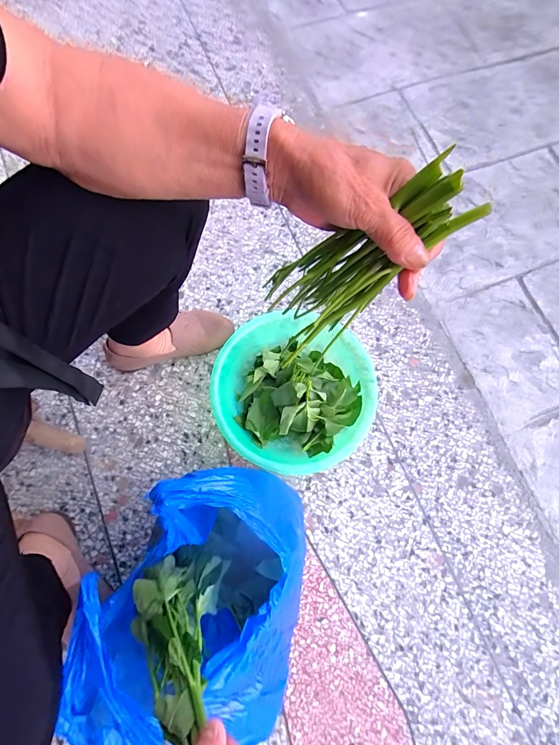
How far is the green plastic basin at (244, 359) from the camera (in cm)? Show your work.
Edges: (208, 393), (378, 393)
True size: about 32.7 cm
Size in pixels = 378 - 208 = 170 px
Focal length: about 340 px
Distance = focal length * true size / size in pixels = 340 * 32.7 / 170 = 65.4 cm
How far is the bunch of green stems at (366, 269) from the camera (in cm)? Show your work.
Edges: (289, 351), (490, 206)
True size: about 22.1 cm
Size in pixels = sqrt((490 - 289)^2 + (351 - 206)^2) = 248 px
Distance = focal length * true size / size in pixels = 340 * 22.1 / 248 = 30.3 cm
